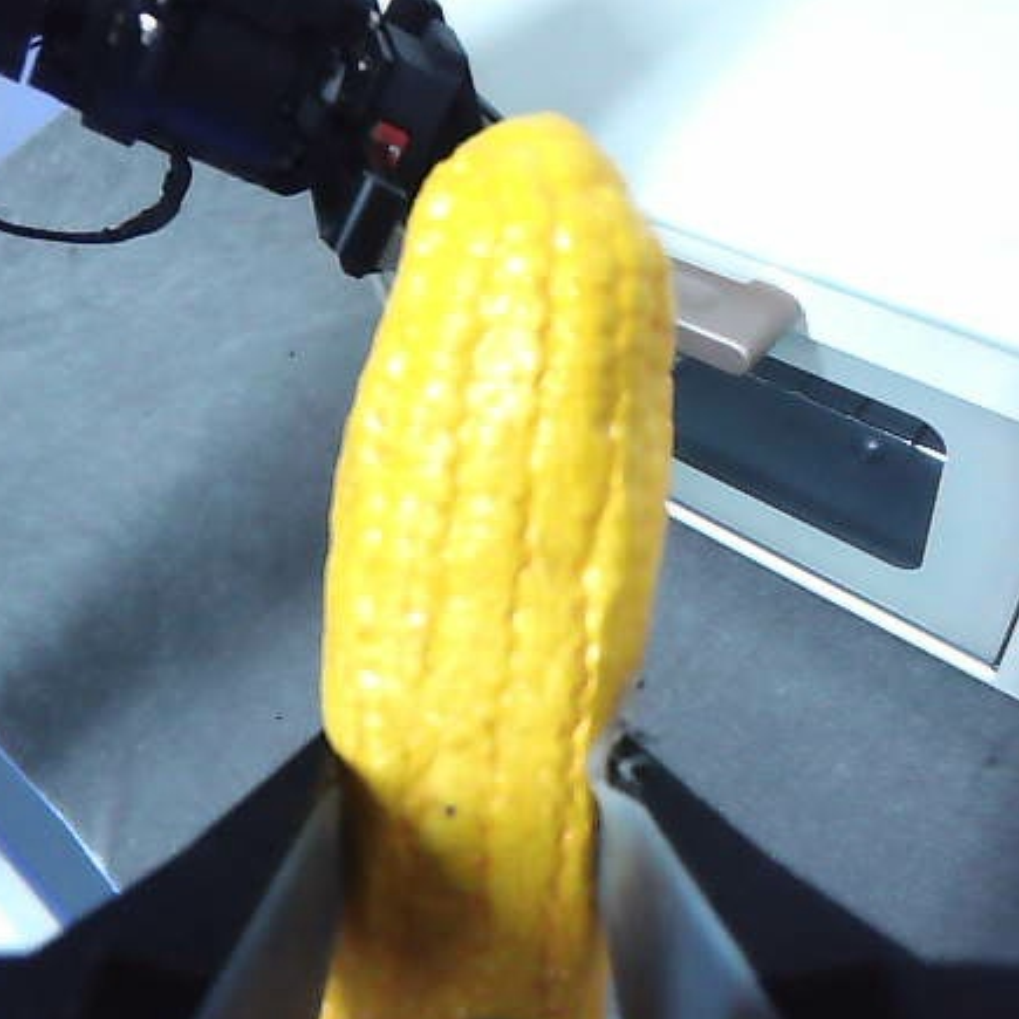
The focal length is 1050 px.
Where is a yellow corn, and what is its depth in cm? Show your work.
Location: (504, 464)
Edge pixels: (324, 607), (646, 637)
Size in pixels = sqrt((646 - 324)**2 + (637 - 607)**2) = 323 px
Physical size ~ 3.6 cm
Distance from the camera = focal length * physical size / size in pixels = 1050 * 3.6 / 323 = 11.7 cm
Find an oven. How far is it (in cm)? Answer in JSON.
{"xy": [926, 207], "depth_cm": 28.8}
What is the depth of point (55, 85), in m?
0.319
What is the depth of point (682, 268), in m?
0.313
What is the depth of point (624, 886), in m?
0.110
